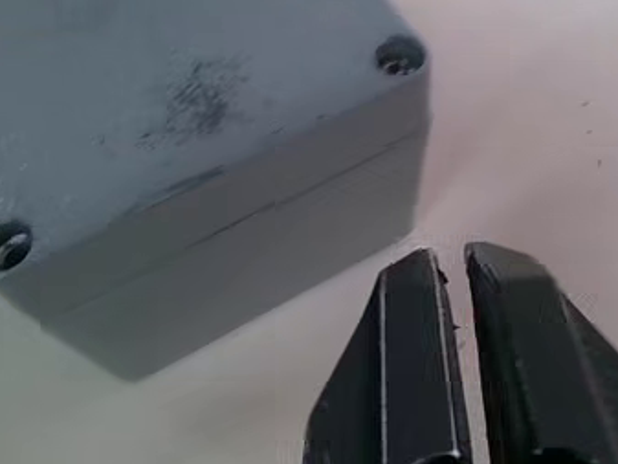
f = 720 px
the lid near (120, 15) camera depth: 10.4 cm
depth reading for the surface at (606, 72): 15.8 cm
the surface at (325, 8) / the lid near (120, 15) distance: 2.9 cm
